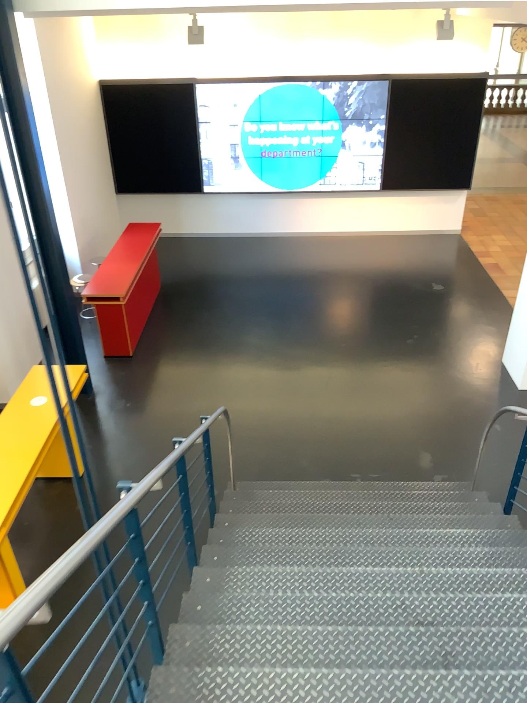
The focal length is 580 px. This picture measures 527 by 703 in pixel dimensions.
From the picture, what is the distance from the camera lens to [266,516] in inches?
165

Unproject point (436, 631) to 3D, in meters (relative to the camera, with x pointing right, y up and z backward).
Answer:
(0.76, -1.25, -2.55)

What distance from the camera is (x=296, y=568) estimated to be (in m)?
3.25

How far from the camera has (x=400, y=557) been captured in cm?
339

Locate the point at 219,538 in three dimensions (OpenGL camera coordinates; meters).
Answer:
(-0.27, -1.24, -3.74)

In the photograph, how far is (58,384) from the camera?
1.63 m

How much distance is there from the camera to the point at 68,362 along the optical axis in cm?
161

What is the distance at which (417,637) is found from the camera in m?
2.50

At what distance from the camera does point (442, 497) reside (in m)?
4.62

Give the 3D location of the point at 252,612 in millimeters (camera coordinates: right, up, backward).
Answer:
(-46, -1249, -2723)

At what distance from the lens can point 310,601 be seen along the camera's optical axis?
2.84 m

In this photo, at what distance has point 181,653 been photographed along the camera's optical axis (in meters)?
2.33

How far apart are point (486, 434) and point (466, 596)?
2008mm

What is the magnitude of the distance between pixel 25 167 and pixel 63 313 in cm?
38
